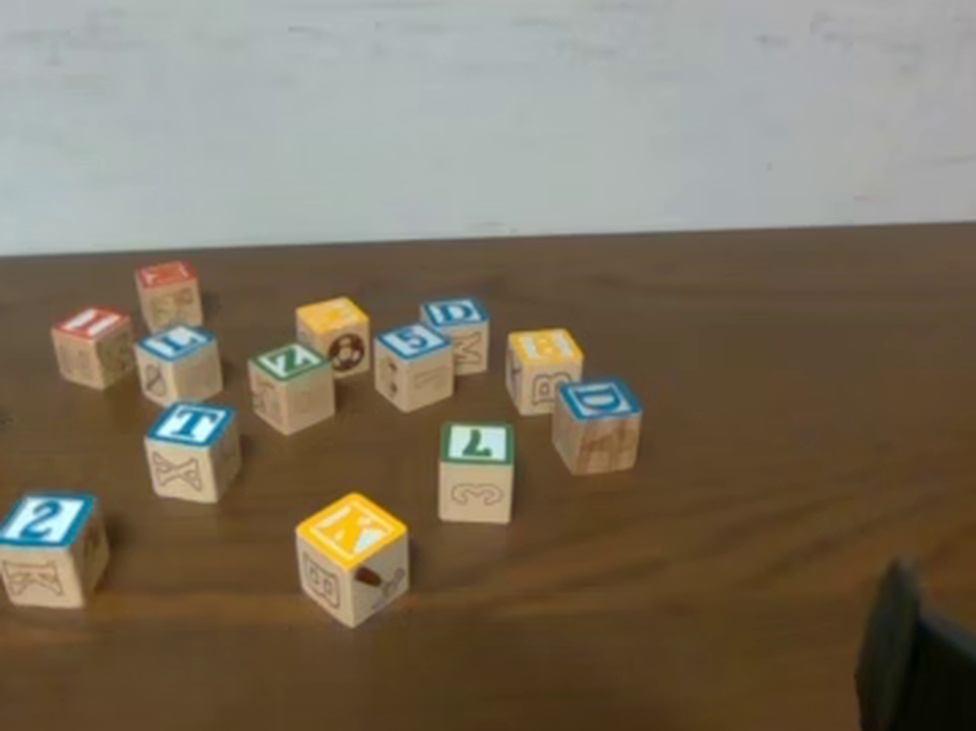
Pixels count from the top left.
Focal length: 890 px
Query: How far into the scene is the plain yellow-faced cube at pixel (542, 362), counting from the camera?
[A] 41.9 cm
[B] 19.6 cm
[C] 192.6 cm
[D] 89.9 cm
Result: A
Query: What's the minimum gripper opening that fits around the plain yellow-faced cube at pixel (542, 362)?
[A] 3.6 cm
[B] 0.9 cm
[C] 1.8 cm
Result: A
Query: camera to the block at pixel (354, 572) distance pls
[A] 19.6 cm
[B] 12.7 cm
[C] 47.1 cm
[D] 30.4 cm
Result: D
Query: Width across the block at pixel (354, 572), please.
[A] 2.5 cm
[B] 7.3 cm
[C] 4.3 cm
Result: C
